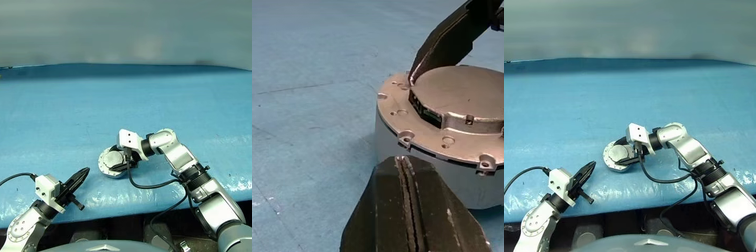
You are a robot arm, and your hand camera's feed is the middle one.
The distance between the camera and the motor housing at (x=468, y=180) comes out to 5.2 inches.
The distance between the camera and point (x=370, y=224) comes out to 2.7 inches.
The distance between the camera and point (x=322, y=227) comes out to 5.4 inches.
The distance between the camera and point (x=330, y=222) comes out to 5.5 inches.
